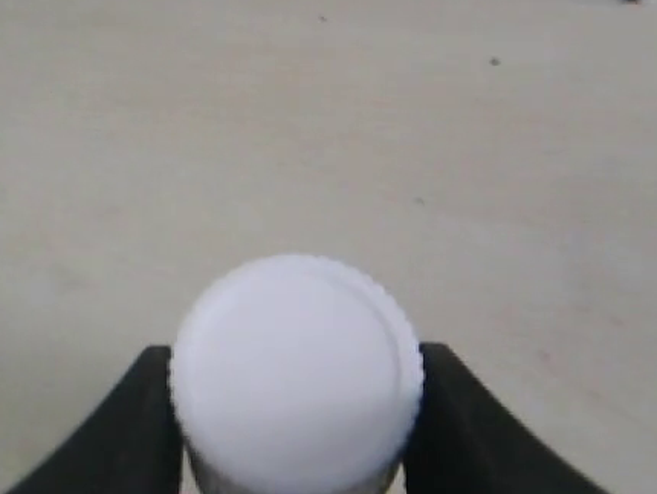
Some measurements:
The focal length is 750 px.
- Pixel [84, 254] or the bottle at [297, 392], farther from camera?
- Pixel [84, 254]
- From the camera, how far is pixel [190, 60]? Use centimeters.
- 29.3 cm
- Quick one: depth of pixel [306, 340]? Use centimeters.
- 10.1 cm
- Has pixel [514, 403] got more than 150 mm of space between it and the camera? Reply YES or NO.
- YES
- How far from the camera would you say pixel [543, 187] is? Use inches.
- 8.9 in
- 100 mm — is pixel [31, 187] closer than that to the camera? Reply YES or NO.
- NO
